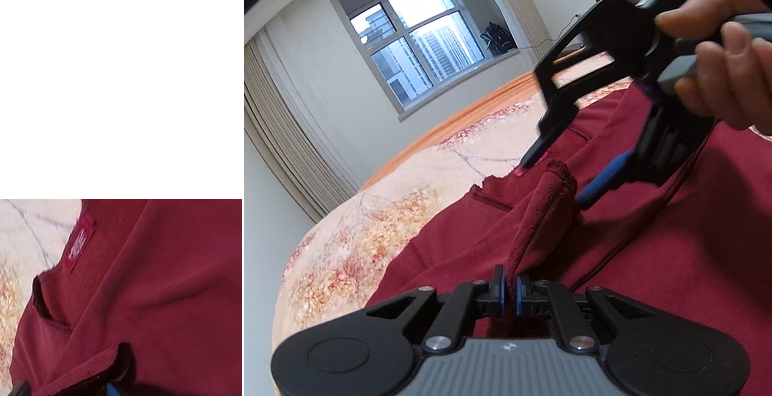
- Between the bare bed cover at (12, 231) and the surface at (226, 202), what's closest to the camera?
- Of the bare bed cover at (12, 231) and the surface at (226, 202), the shallower in depth is the surface at (226, 202).
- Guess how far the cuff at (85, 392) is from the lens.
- The distance from the camera to the cuff at (85, 392) is 138 mm.
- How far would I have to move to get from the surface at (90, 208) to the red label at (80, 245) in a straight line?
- The estimated distance from the red label at (80, 245) to the surface at (90, 208) is 33 mm.
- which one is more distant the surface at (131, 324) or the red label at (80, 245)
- Of the surface at (131, 324) and the red label at (80, 245), the one sitting further away is the red label at (80, 245).
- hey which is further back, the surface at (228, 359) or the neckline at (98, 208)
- Measured from the camera, the farther of the surface at (228, 359) and the neckline at (98, 208) is the neckline at (98, 208).
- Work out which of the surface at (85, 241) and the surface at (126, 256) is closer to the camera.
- In the depth comparison of the surface at (85, 241) and the surface at (126, 256), the closer one is the surface at (126, 256).
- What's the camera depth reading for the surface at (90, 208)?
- The camera depth at the surface at (90, 208) is 191 mm.
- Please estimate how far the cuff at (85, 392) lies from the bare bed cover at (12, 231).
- Going straight from the cuff at (85, 392) to the bare bed cover at (12, 231) covers 248 mm.
